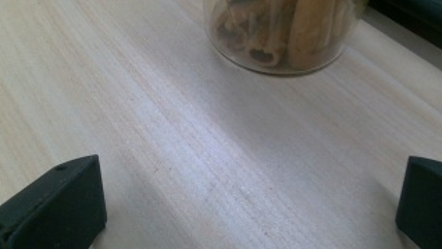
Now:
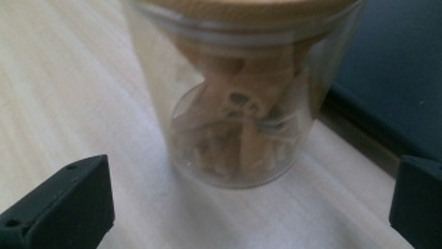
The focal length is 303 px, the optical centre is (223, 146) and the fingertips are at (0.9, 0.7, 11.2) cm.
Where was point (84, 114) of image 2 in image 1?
[121, 12]
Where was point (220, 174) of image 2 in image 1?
[269, 56]
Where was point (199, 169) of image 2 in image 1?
[247, 52]
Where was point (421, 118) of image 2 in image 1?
out of view
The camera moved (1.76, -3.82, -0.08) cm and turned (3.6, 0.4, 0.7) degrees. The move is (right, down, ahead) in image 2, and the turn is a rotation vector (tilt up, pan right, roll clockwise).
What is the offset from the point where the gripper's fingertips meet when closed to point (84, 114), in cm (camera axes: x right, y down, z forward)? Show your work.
Match in image 1: (121, 12)
Lens distortion: small
With the camera's turn undone = (121, 12) rotated by (-3.6, -0.4, -0.7) degrees = (120, 35)
Shift in y = 35 − 114 = -79 px
Pixels from centre = 35 − 146 = -111 px
Depth = (focal length × move down − pixels from centre × move ahead) / shift = (303 × (-3.82) − (-111) × (-0.08)) / (-79) = (-1157.46 − 8.88) / (-79) = -1166.34 / (-79) = 14.8 cm
Right of the camera = (x − centre x) × depth / focal length = (84 − 223) × 14.8 / 303 = -6.8 cm
Down from the camera = (y − centre y) × depth / focal length = (114 − 146) × 14.8 / 303 = -1.6 cm
Offset = (right, down, depth) − fingertips = (-6.8, -1.6, 14.8) − (0.9, 0.7, 11.2) = (-7.7, -2.3, 3.6) cm
Between the fingers? no
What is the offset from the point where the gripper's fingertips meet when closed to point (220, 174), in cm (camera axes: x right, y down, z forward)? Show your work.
Match in image 1: (269, 56)
Lens distortion: small
With the camera's turn undone = (269, 56) rotated by (-3.6, -0.4, -0.7) degrees = (265, 76)
Shift in y = 76 − 174 = -98 px
Pixels from centre = 76 − 146 = -70 px
Depth = (focal length × move down − pixels from centre × move ahead) / shift = (303 × (-3.82) − (-70) × (-0.08)) / (-98) = (-1157.46 − 5.6) / (-98) = -1163.06 / (-98) = 11.9 cm
Right of the camera = (x − centre x) × depth / focal length = (220 − 223) × 11.9 / 303 = -0.1 cm
Down from the camera = (y − centre y) × depth / focal length = (174 − 146) × 11.9 / 303 = 1.1 cm
Offset = (right, down, depth) − fingertips = (-0.1, 1.1, 11.9) − (0.9, 0.7, 11.2) = (-1.0, 0.4, 0.7) cm
Between the fingers? maybe
